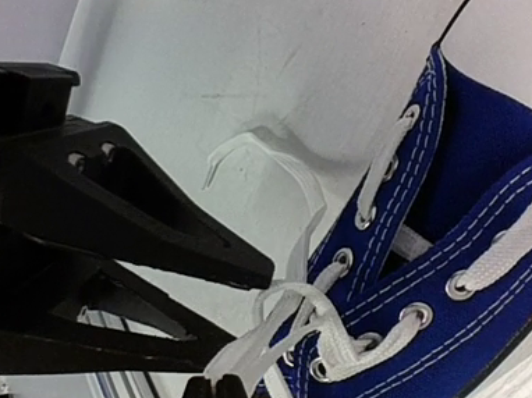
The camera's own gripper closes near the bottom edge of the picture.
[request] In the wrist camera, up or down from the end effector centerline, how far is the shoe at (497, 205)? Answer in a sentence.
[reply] According to the wrist camera, the shoe sits relative to the claw's center line at 24 millimeters up.
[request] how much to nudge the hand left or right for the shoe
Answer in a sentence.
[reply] The side offset from the fingertips to the shoe works out to 73 millimeters right.
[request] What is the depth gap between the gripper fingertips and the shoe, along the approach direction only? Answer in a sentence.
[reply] Measured along the approach axis, the fingertips are short of the shoe by 33 millimeters.
